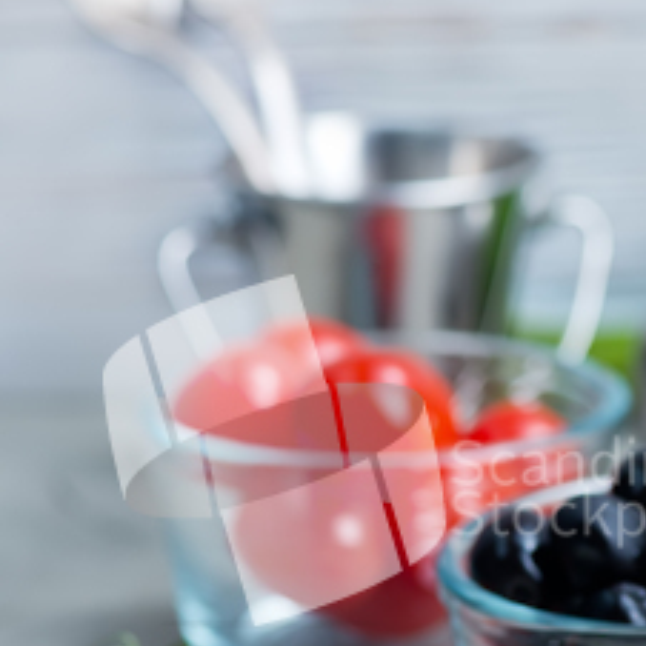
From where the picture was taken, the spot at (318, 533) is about fifty-three centimetres away.
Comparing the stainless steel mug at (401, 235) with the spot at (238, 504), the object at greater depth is the stainless steel mug at (401, 235).
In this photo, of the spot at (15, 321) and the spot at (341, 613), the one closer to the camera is the spot at (341, 613).
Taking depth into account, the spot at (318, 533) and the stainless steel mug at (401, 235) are sixteen centimetres apart.
